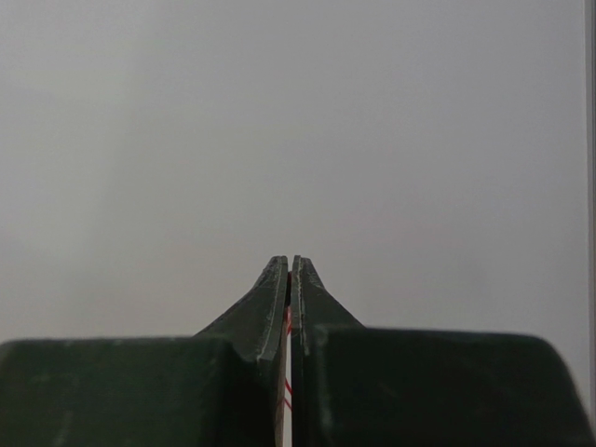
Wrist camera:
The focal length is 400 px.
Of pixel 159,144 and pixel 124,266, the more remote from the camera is pixel 124,266.
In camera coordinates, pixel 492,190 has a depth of 12 in.
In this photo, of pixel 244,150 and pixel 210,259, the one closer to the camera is pixel 244,150.
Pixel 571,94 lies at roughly 10 in from the camera.
